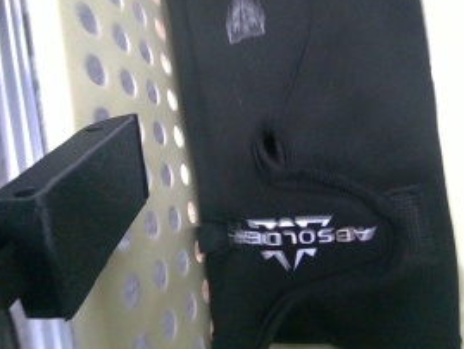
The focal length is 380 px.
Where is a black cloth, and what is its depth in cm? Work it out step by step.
Location: (326, 241)
Edge pixels: (194, 156), (435, 124)
Apparent span = √((435 - 194)² + (156 - 124)²) = 243 px
Real span ≈ 9.0 cm
Depth = focal length × real span / apparent span = 380 × 9.0 / 243 = 14.1 cm
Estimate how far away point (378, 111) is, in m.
0.128
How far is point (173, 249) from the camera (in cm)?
12.3
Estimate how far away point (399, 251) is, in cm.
12.9
